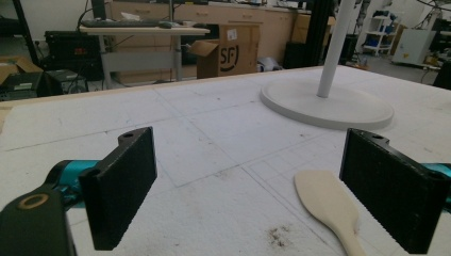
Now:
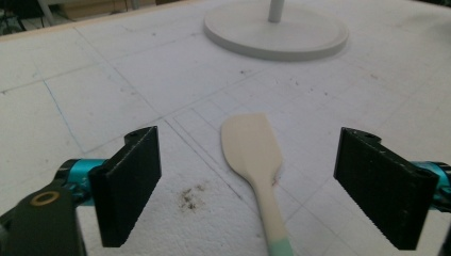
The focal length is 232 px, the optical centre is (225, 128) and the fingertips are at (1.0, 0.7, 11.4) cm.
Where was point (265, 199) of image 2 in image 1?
[350, 245]
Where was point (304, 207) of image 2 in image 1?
out of view
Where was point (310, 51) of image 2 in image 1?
[361, 123]
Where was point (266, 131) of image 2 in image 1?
[336, 186]
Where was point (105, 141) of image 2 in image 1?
[193, 179]
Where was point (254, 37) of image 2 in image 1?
[308, 108]
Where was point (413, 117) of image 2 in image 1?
out of view
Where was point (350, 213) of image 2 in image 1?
out of view
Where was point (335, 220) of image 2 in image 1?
out of view
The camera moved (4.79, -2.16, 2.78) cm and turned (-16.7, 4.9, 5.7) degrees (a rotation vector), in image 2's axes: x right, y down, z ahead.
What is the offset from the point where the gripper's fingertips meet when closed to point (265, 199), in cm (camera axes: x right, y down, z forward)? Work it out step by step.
Match in image 1: (350, 245)
Lens distortion: small
Corrected for the turn = (350, 245) rotated by (16.7, -4.9, -5.7) degrees = (323, 156)
Shift in x = 323 - 265 = 58 px
Pixels from centre = 323 - 225 = 98 px
Depth = (focal length × move right - pixels from centre × move ahead) / shift = (232 × 4.79 - 98 × 2.78) / 58 = (1111.28 - 272.44) / 58 = 838.84 / 58 = 14.5 cm
Right of the camera = (x - centre x) × depth / focal length = (265 - 225) × 14.5 / 232 = 2.5 cm
Down from the camera = (y - centre y) × depth / focal length = (199 - 128) × 14.5 / 232 = 4.4 cm
Offset = (right, down, depth) - fingertips = (2.5, 4.4, 14.5) - (1.0, 0.7, 11.4) = (1.5, 3.7, 3.1) cm
If I closed now, would that point be between the fingertips? no
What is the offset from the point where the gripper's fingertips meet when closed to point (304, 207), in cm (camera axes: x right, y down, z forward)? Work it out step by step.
Match in image 1: out of view, so can't triangulate
Estimated depth ≈ 14.1 cm
Right of the camera = (x - centre x) × depth / focal length = (304 - 225) × 14.1 / 232 = 4.8 cm
Down from the camera = (y - centre y) × depth / focal length = (207 - 128) × 14.1 / 232 = 4.8 cm
Offset = (right, down, depth) - fingertips = (4.8, 4.8, 14.1) - (1.0, 0.7, 11.4) = (3.8, 4.1, 2.7) cm
If I closed now, would that point be between the fingertips? no
